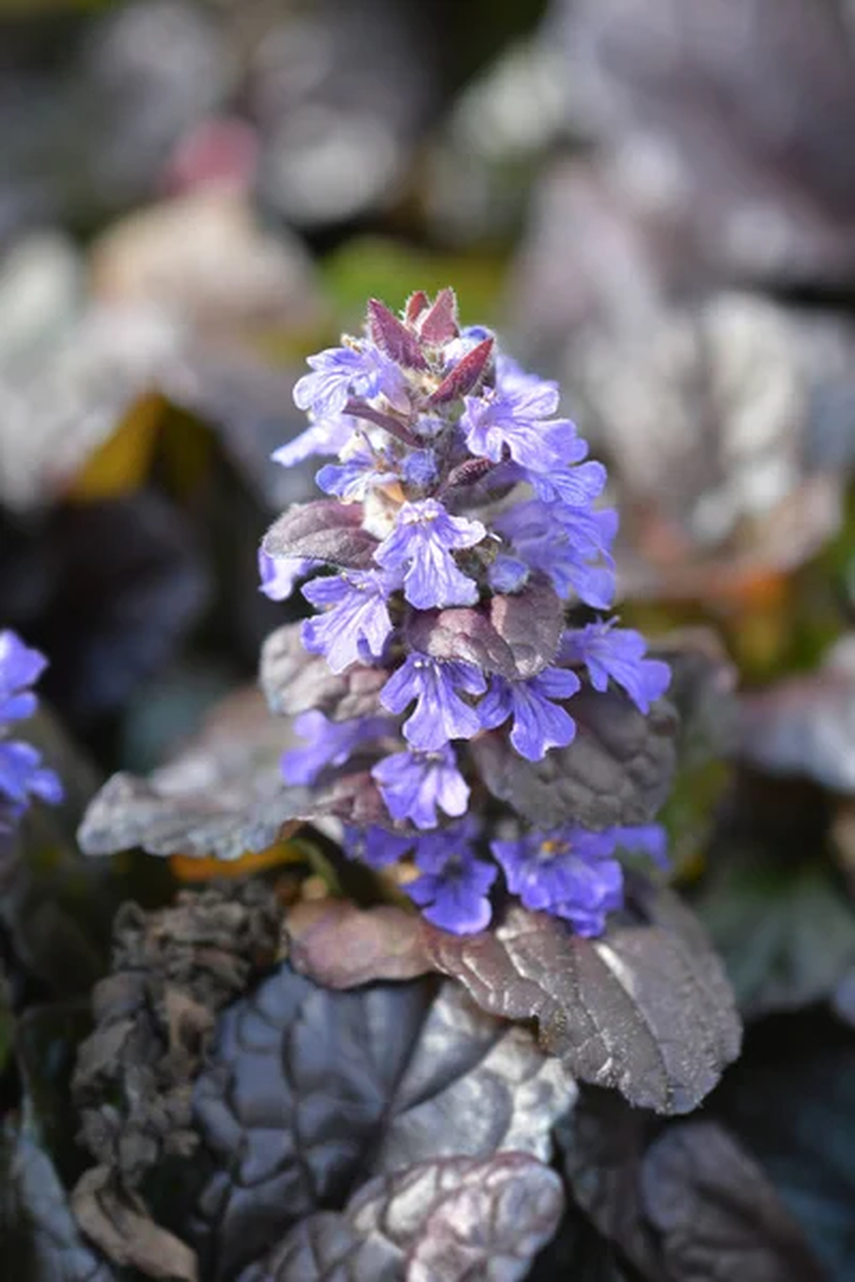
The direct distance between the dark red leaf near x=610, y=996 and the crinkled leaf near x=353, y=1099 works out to 33 millimetres.
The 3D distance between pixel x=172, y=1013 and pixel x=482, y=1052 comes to 37 millimetres.
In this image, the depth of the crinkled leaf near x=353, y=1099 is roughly 263 millimetres.
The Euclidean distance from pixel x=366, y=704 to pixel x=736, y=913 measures 100 millimetres.
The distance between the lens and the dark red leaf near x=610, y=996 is 254 millimetres.
